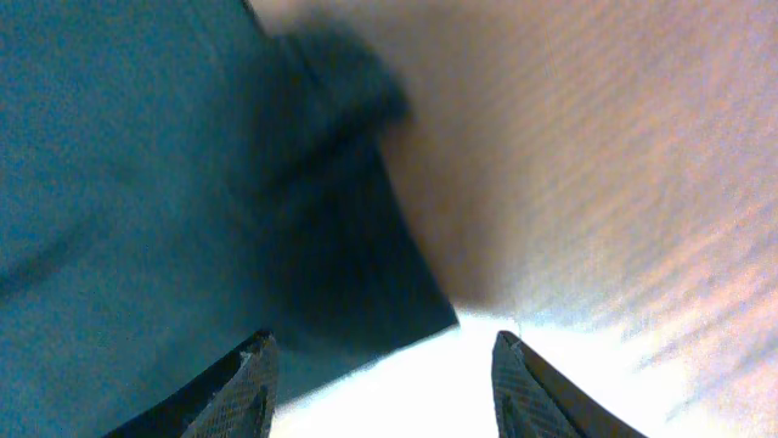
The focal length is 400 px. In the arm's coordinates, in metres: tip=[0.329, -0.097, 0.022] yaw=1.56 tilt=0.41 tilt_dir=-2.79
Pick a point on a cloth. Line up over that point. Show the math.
Cloth: pixel (203, 229)
Where the gripper would land: (400, 320)
Offset right in the image ≈ -0.069 m
Offset up in the image ≈ 0.028 m
Image right, in the arm's axes = (cos(yaw), sin(yaw)) = (cos(1.56), sin(1.56)) = (0.011, 1.000)
Image up, in the arm's axes = (-sin(yaw), cos(yaw)) = (-1.000, 0.011)
Move = offset right · image right + offset up · image up = -0.069 · (0.011, 1.000) + 0.028 · (-1.000, 0.011) = (-0.029, -0.069) m
Target = tip + move = (0.329, -0.097) + (-0.029, -0.069) = (0.300, -0.166) m
Length of the move = √((-0.029)² + (-0.069)²) = 0.075 m
Lined up before moving (within 0.02 m)? 0.075 ≥ 0.02, so no
